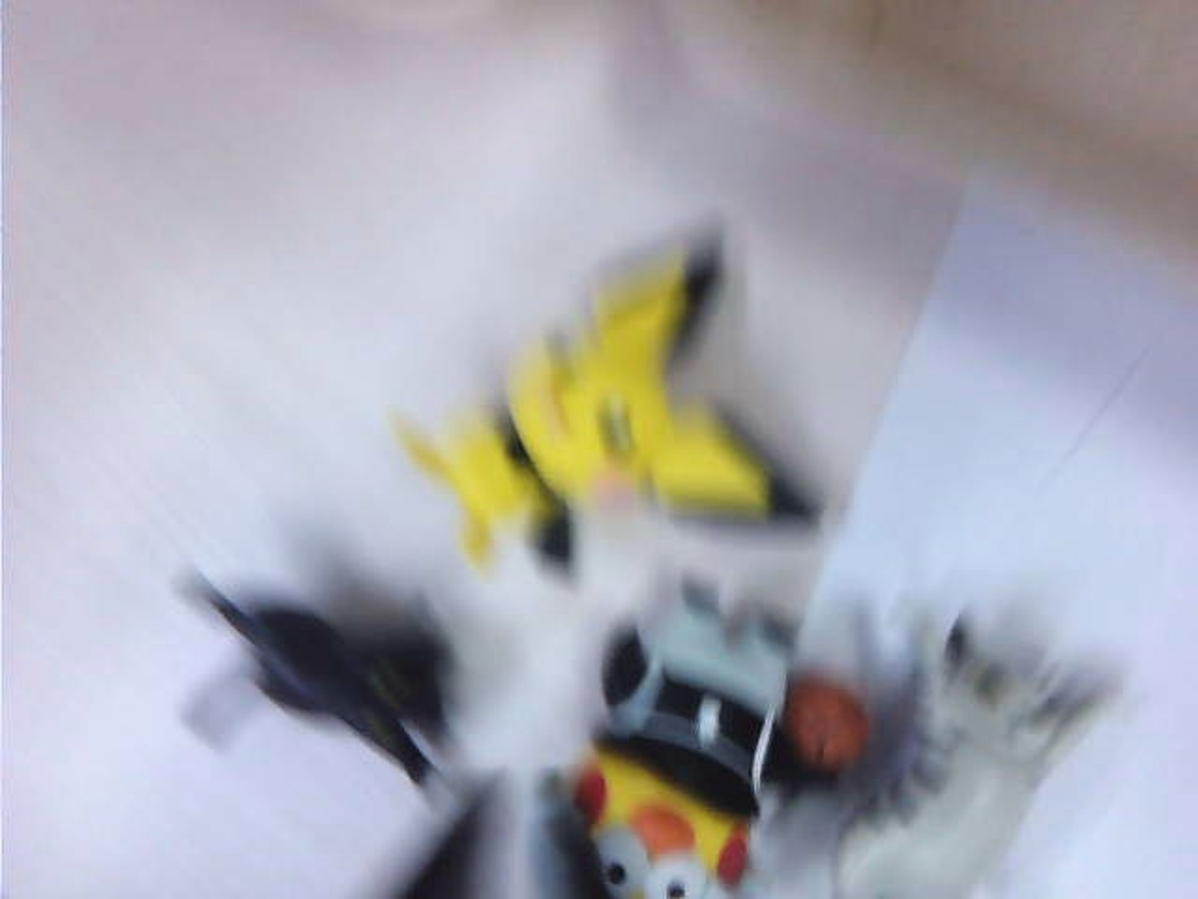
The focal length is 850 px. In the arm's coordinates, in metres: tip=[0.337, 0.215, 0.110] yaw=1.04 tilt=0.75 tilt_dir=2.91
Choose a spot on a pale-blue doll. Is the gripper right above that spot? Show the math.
Pale-blue doll: pixel (702, 740)
Spot straight below the gripper: (644, 712)
Offset right in the picture ≈ 0.010 m
Offset up in the picture ≈ -0.003 m
Picture right, in the arm's axes = (cos(yaw), sin(yaw)) = (cos(1.04), sin(1.04)) = (0.506, 0.862)
Picture up, in the arm's axes = (-sin(yaw), cos(yaw)) = (-0.862, 0.506)
Move = offset right * picture right + offset up * picture up = 0.010 * (0.506, 0.862) + (-0.003) * (-0.862, 0.506) = (0.008, 0.007) m
New position = tip + move = (0.337, 0.215) + (0.008, 0.007) = (0.345, 0.222) m
Distance to move = sqrt(0.008^2 + 0.007^2) = 0.011 m
Lined up (within 0.02 m)? 0.011 < 0.02, so yes
